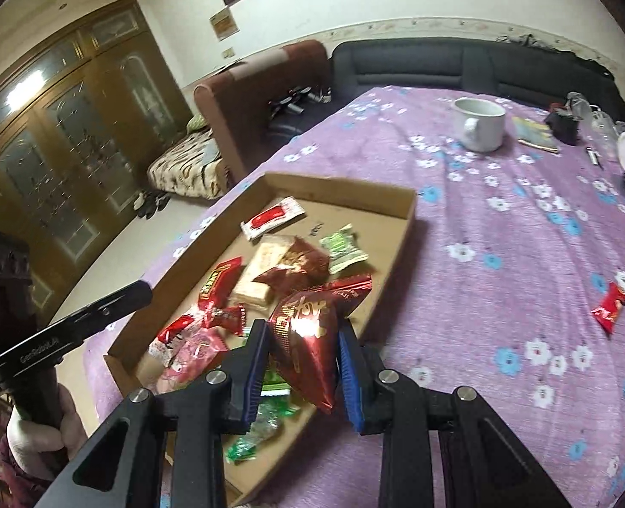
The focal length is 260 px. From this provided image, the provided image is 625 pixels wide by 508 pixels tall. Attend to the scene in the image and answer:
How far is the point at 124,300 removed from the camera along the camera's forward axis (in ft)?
0.475

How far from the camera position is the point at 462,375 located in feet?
0.494

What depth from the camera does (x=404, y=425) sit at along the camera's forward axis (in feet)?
0.179

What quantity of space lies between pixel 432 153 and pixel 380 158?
0.257ft

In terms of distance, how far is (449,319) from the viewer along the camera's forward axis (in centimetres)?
18.2

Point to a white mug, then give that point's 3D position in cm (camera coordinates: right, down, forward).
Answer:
(479,123), at (22.7, -17.5, 26.9)

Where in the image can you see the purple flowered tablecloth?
(495,270)

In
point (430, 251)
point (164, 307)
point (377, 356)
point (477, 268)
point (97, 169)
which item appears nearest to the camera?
point (377, 356)

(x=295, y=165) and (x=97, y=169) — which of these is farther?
(x=97, y=169)

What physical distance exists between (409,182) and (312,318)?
256 mm

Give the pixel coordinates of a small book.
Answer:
(536, 134)

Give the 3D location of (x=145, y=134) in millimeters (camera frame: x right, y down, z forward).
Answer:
(-1932, -1404, 2373)

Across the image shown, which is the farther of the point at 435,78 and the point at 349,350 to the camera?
the point at 435,78

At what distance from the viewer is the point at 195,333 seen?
21.6 cm

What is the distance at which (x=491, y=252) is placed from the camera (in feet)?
0.677

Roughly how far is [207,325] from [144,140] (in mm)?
3189

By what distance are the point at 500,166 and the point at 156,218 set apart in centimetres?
271.7

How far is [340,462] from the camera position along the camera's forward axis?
134mm

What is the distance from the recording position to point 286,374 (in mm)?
107

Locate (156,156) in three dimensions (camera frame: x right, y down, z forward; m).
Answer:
(-1.856, -1.178, 2.584)

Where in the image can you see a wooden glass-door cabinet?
(69, 133)
